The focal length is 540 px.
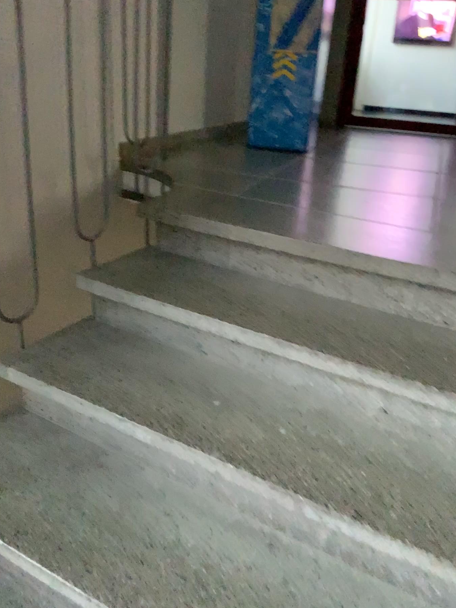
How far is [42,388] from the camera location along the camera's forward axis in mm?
1412

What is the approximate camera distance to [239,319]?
143cm

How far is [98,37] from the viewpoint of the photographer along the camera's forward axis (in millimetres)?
2231

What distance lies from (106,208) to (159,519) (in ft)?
5.54

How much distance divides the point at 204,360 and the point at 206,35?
8.10ft

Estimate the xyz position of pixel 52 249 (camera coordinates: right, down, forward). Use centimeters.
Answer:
(-73, -23, 223)

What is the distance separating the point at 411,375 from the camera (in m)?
1.23

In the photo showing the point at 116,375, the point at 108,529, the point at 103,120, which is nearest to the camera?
the point at 108,529

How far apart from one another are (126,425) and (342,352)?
553 millimetres

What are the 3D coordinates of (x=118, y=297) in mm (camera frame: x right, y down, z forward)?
(-316, -20, 1552)

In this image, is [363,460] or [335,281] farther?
[335,281]

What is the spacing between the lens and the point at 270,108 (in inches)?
120

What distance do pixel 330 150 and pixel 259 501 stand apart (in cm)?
266

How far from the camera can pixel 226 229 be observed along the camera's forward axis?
5.64 feet

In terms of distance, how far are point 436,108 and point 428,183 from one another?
8.26 ft

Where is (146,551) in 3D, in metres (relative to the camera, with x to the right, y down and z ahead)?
(-0.17, 0.52, 1.14)

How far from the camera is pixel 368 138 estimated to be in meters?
4.17

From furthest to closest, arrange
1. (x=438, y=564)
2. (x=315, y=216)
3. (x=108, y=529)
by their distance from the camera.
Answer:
1. (x=315, y=216)
2. (x=108, y=529)
3. (x=438, y=564)

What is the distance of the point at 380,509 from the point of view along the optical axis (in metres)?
1.08

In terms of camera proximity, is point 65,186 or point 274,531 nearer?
point 274,531

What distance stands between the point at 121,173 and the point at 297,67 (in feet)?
3.86

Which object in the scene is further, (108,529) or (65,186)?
(65,186)

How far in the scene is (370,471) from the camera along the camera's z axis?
3.83 ft
